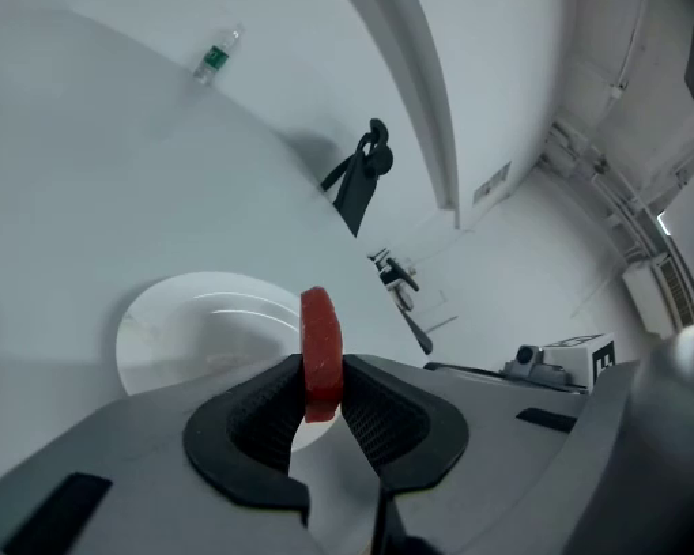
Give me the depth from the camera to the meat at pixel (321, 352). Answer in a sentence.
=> The meat at pixel (321, 352) sits 9.4 centimeters from the camera.
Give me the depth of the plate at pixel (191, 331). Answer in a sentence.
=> The plate at pixel (191, 331) sits 8.8 centimeters from the camera.
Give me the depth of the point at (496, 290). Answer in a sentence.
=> The point at (496, 290) sits 220.2 centimeters from the camera.
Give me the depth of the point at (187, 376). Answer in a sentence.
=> The point at (187, 376) sits 7.5 centimeters from the camera.
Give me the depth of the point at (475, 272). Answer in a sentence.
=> The point at (475, 272) sits 232.8 centimeters from the camera.
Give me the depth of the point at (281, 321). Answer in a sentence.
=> The point at (281, 321) sits 14.6 centimeters from the camera.
